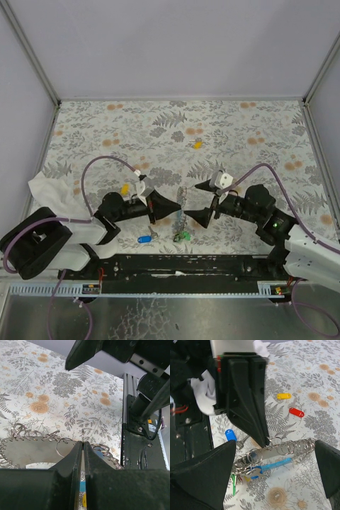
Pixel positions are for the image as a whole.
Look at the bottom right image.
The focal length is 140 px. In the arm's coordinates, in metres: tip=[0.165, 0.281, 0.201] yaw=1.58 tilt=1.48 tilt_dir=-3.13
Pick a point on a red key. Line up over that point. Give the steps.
Red key: at (297, 412)
Going straight down, the gripper lands at: (273, 484)
Offset right in the image ≈ 0.067 m
Offset up in the image ≈ 0.201 m
Image right, in the arm's axes = (cos(yaw), sin(yaw)) = (cos(1.58), sin(1.58)) = (-0.009, 1.000)
Image up, in the arm's axes = (-sin(yaw), cos(yaw)) = (-1.000, -0.009)
Move = offset right × image right + offset up × image up = 0.067 × (-0.009, 1.000) + 0.201 × (-1.000, -0.009) = (-0.202, 0.065) m
New position = tip + move = (0.165, 0.281) + (-0.202, 0.065) = (-0.037, 0.346) m
Distance to move = √((-0.202)² + 0.065²) = 0.212 m
Lined up to begin with (within 0.02 m)? 0.212 ≥ 0.02, so no
